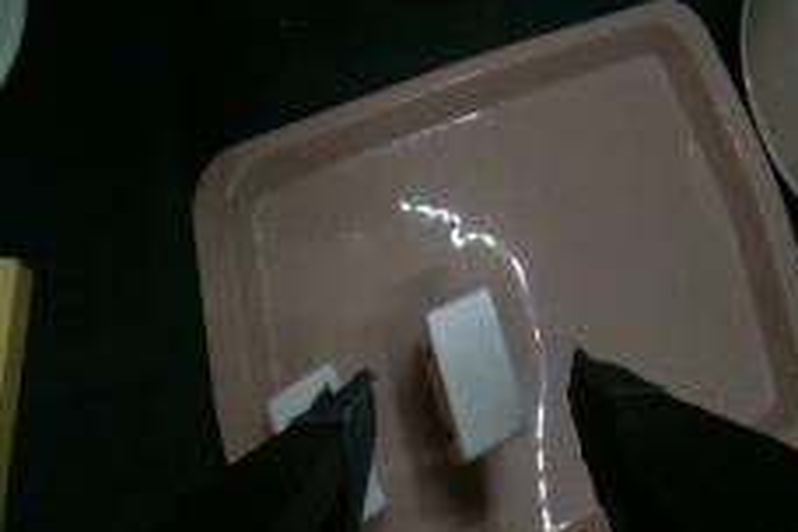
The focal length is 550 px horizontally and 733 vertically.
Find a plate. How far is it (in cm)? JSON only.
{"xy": [610, 190], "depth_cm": 23.1}
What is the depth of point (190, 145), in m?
0.211
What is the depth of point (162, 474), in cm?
18.9
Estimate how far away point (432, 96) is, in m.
0.218
